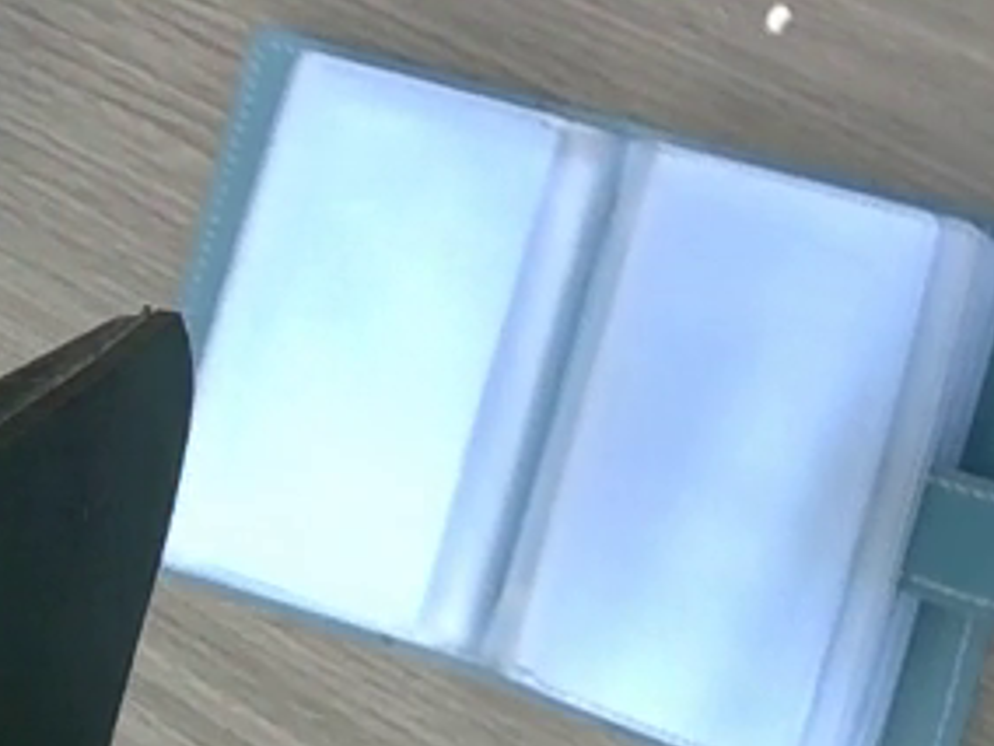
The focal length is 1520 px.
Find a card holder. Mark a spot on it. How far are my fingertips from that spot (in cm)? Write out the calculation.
Where the fingertips would meet: at (597, 370), depth ≈ 14.9 cm
Card holder: at (603, 446), depth ≈ 25.8 cm
Forward = object depth − fingertip depth = 25.8 − 14.9 = 10.9 cm
Right of the fingertips ≈ -0.1 cm
Down from the fingertips ≈ 2.5 cm
Distance = √(forward² + right² + down²) = √(10.9² + (-0.1)² + 2.5²) = 11.2 cm
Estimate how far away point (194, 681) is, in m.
0.286
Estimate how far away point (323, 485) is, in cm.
26.9
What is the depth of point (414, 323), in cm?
27.0
